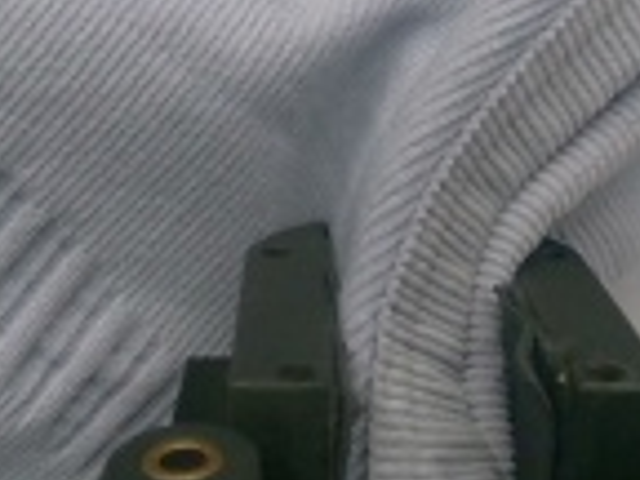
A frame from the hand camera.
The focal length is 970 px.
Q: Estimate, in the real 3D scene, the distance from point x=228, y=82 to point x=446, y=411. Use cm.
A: 3.7 cm
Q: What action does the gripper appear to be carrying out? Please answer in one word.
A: Grasping
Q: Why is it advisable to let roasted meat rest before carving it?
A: Resting allows the meat to retain more of its juices when it is carved.
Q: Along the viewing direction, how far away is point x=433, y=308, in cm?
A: 8.8 cm
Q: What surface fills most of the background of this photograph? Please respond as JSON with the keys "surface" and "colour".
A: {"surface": "ribbed fabric", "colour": "pale greyish blue"}
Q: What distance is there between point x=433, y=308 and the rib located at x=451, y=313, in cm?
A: 0.2 cm
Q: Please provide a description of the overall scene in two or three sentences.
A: The photograph is a blurry close-up of pale greyish-blue ribbed fabric that fills most of the view. Two dark gripper fingers rise from the lower edge, with a raised fold of the fabric between them. A dark rounded part with a brass-coloured ring is visible at the bottom left.
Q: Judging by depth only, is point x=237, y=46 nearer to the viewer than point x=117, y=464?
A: no
